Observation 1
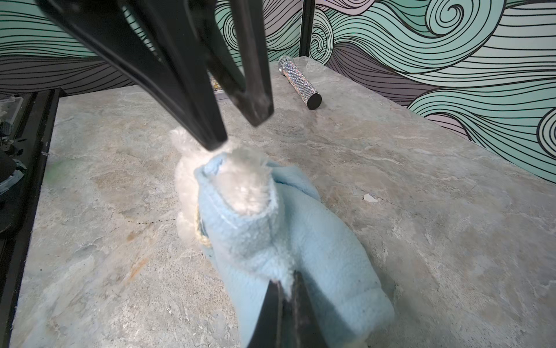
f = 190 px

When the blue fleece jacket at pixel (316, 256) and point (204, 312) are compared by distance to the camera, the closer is the blue fleece jacket at pixel (316, 256).
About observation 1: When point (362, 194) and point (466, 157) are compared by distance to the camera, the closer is point (362, 194).
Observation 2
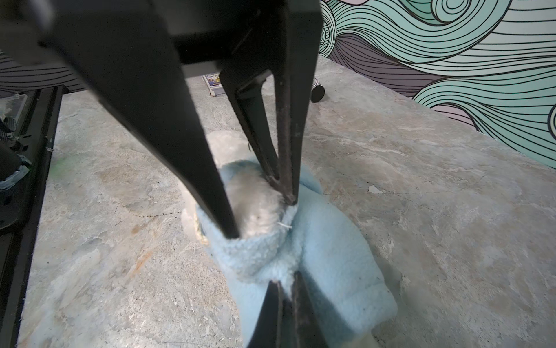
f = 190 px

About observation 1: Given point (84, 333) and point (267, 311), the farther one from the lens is point (84, 333).
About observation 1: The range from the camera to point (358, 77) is 0.628 m.
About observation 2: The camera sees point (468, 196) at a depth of 0.291 m.
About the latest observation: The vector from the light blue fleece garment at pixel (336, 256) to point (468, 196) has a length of 0.311 m.
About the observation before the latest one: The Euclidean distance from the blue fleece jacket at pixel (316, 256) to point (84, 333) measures 0.232 m.
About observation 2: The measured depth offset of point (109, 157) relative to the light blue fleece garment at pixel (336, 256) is 0.217 m.
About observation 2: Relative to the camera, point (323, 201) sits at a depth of 0.127 m.
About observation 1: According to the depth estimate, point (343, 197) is 0.294 m from the camera.
